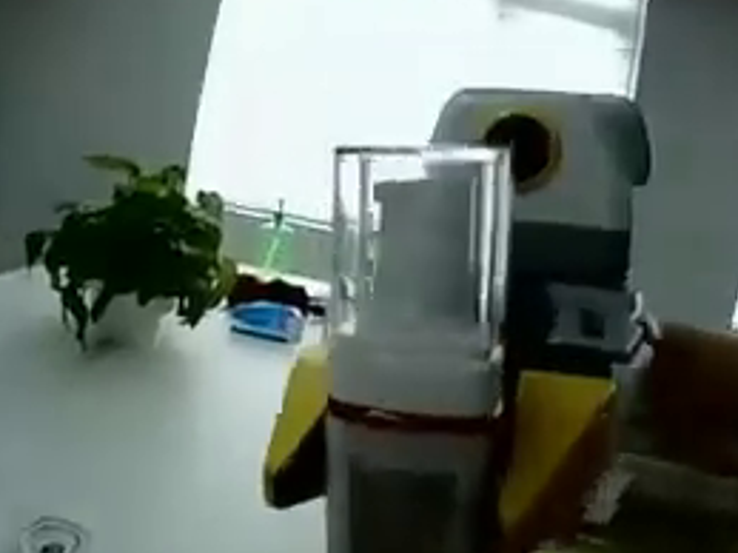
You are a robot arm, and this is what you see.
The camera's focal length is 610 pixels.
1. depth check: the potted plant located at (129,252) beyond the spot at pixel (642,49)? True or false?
false
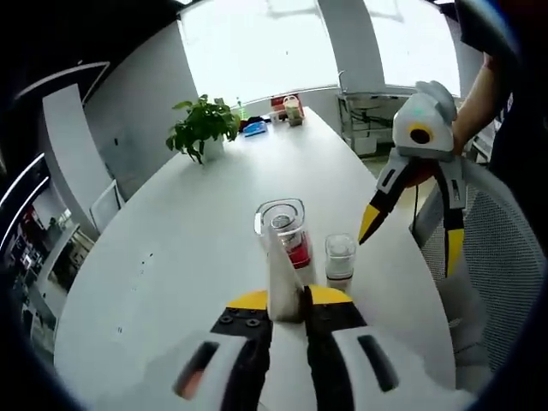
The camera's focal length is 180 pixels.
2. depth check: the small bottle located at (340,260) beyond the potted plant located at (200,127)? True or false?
false
